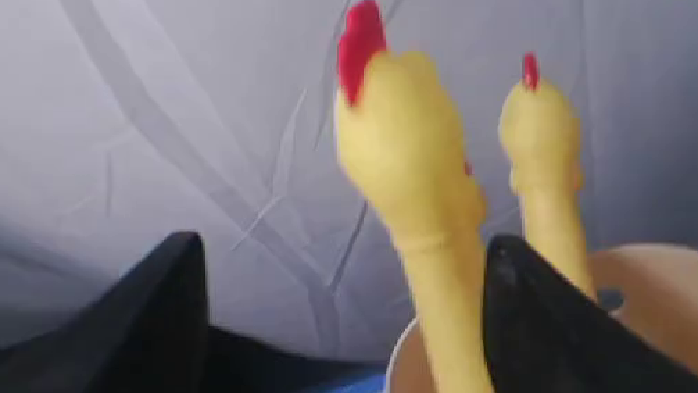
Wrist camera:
> Is the chicken located at (398, 122) less than 0.13 m from the gripper's fingertips?
Yes.
